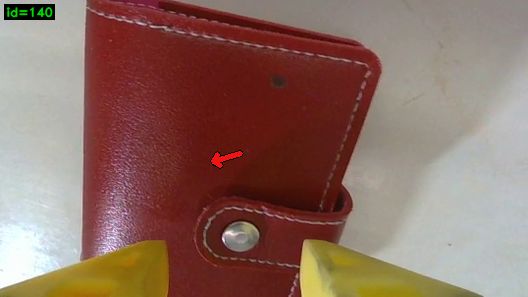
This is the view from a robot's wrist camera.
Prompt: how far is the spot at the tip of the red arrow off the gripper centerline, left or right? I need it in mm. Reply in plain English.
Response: Relative to the jaws, the side-to-side position of the spot at the tip of the red arrow is 6 millimeters left.

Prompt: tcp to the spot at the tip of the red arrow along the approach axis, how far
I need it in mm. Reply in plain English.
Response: Ignoring sideways offset, the spot at the tip of the red arrow is ahead of the fingertips along the tool axis by 15 millimeters.

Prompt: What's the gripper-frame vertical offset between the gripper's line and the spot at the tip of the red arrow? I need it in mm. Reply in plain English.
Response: Measured in the wrist cam image, the spot at the tip of the red arrow's vertical distance from the end effector's aim line is 19 millimeters up.

